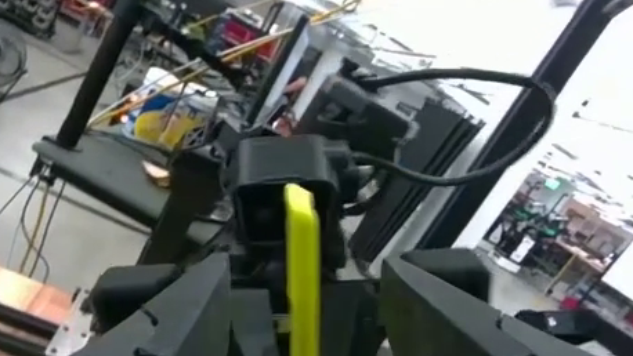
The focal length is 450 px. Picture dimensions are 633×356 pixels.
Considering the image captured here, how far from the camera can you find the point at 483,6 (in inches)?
165.14

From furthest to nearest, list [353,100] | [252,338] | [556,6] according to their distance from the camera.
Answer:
[556,6] → [353,100] → [252,338]

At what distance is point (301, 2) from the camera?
467.6cm

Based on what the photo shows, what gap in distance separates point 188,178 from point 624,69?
4567 mm

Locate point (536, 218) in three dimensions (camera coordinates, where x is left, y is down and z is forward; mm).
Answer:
(-2201, 417, 4721)

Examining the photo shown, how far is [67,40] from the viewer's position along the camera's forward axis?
16.711 ft

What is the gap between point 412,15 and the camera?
447.9 centimetres

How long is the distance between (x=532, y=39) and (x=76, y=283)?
160.67 inches

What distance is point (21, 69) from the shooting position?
11.195ft

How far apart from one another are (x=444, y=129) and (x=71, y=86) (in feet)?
12.081

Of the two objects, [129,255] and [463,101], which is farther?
[463,101]

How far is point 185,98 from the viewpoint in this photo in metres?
1.277

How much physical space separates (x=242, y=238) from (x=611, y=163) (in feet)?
16.514

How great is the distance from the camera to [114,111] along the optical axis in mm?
1170

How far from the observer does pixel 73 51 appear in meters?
5.293

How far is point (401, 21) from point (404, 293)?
15.668 feet

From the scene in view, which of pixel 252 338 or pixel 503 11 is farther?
pixel 503 11

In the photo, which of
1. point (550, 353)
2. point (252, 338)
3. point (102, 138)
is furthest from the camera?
point (102, 138)

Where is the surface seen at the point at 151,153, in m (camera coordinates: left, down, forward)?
(0.448, -0.066, 1.175)

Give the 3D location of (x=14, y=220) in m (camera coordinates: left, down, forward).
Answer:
(1.545, 0.213, 2.127)

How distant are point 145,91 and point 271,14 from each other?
12.569 ft

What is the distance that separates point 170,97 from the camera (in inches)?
49.39

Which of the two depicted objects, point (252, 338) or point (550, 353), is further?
point (252, 338)
